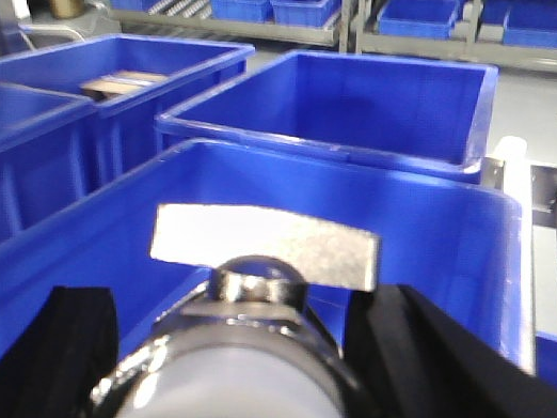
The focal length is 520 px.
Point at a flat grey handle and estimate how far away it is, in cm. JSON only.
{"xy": [268, 245], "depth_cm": 10.2}
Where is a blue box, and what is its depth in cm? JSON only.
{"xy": [443, 261], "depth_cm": 49.1}
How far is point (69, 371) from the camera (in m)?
0.088
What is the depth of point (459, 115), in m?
0.844
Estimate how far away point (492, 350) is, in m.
0.087
